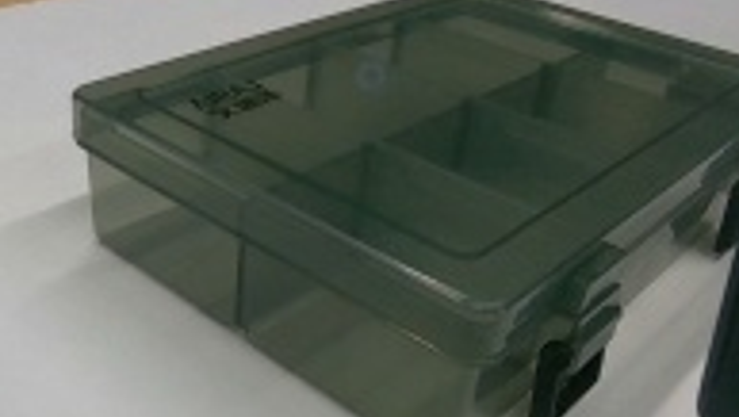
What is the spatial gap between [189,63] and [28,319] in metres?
0.09

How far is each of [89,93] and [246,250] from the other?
0.07 meters

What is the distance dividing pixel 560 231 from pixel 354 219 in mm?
45

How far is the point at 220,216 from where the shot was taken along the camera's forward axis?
0.635 ft

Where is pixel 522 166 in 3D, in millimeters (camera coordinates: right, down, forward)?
(43, -11, 250)

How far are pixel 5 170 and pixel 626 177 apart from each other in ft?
0.64

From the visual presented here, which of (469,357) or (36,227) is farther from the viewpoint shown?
(36,227)

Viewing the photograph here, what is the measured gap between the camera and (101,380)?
188mm

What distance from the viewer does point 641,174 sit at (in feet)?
0.72

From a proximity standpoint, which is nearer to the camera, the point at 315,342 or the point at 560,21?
the point at 315,342

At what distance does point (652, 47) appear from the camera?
31.2cm

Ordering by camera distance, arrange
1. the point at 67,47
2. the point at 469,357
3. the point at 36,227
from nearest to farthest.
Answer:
the point at 469,357
the point at 36,227
the point at 67,47

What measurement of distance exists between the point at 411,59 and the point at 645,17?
0.823 feet

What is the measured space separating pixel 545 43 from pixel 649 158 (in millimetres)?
110

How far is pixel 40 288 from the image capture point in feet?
0.71

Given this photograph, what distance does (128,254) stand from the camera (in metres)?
0.23

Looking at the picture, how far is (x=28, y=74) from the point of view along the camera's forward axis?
34.6cm

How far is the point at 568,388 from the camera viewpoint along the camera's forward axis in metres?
0.19

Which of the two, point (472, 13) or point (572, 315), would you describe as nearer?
point (572, 315)

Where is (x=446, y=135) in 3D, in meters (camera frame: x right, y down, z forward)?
(0.021, -0.021, 0.255)

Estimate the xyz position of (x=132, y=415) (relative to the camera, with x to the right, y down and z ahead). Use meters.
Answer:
(-0.054, 0.047, 0.180)

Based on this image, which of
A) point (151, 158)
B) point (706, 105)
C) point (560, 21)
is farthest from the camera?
point (560, 21)

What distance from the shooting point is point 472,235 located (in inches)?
7.18
